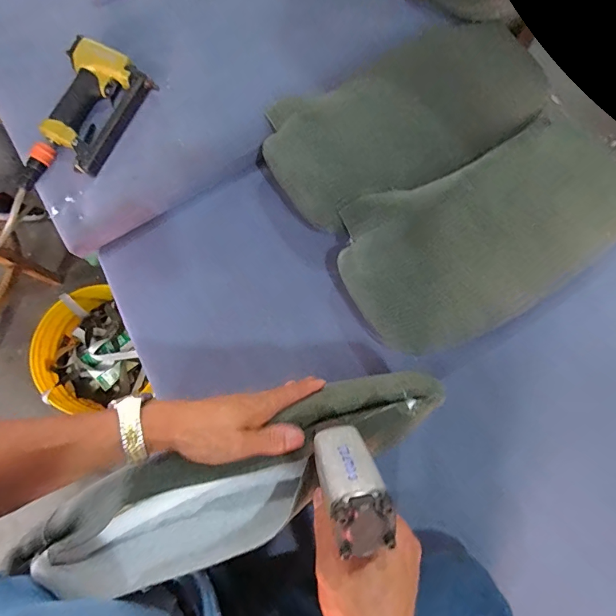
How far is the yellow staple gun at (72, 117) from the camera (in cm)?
59.7
